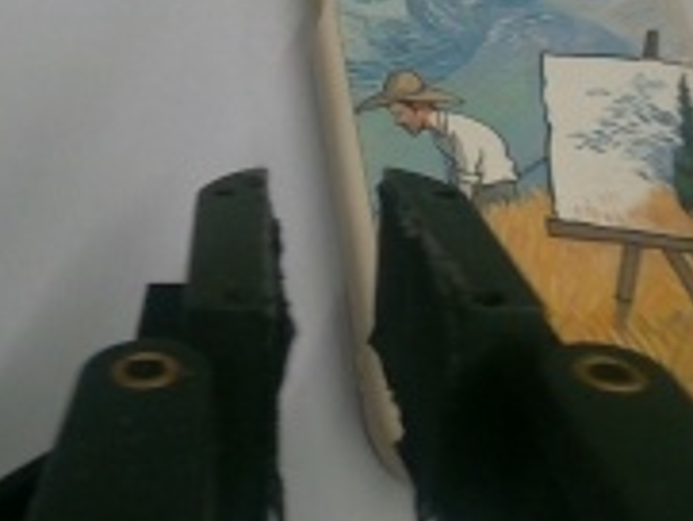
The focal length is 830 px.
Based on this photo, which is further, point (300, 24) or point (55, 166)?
point (300, 24)

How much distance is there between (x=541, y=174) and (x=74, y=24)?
0.316 ft

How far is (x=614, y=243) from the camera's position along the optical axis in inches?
6.09

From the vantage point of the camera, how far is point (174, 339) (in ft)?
0.26

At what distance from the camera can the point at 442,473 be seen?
0.08 metres

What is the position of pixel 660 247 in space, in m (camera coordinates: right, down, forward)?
(0.056, -0.003, 0.156)

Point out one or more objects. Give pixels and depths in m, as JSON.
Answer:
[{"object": "case", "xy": [511, 55], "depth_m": 0.165}]

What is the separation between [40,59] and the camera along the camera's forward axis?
6.18 inches

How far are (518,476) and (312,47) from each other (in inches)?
4.51

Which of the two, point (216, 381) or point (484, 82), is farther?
point (484, 82)

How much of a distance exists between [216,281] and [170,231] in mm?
72

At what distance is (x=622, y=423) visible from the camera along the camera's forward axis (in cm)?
6.8

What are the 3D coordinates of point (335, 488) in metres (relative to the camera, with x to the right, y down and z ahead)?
(-0.002, 0.038, 0.143)

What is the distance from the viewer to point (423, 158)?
0.15 meters

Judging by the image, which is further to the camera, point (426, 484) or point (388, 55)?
point (388, 55)

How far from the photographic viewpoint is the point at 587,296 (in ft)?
0.49

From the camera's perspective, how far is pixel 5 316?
0.14m
